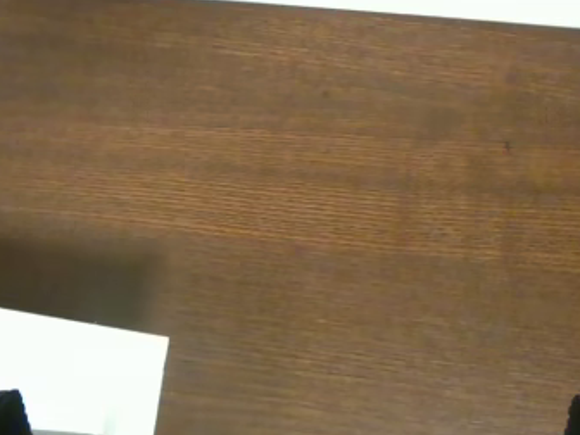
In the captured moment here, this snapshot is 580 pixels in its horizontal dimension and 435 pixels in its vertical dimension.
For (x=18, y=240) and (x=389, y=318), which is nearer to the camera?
(x=389, y=318)

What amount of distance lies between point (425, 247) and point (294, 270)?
76 mm

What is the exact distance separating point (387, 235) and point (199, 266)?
0.110m

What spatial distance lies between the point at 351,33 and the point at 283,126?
0.073m

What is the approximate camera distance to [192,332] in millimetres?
317

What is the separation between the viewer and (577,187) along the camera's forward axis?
321 mm

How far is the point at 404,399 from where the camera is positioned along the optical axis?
30.4 cm

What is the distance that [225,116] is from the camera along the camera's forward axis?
341 millimetres

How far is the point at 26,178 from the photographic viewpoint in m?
0.340

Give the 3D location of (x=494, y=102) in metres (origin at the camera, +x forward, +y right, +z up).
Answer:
(0.333, 0.122, 0.069)

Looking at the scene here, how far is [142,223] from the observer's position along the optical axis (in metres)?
0.331

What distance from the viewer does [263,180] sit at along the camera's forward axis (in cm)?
33.2

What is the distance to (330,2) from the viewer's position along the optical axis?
345mm

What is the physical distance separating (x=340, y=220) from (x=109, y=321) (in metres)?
0.145

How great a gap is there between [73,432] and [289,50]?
0.835 ft

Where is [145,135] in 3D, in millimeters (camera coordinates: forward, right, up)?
(341, -88, 50)

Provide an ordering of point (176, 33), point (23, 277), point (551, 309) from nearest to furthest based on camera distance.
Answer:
1. point (551, 309)
2. point (23, 277)
3. point (176, 33)

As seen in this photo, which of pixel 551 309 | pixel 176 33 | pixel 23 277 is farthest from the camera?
pixel 176 33

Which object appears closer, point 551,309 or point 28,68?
point 551,309

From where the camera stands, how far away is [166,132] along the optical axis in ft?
1.119

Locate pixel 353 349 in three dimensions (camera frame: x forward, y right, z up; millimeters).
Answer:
(311, 35, -73)

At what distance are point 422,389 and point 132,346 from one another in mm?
155
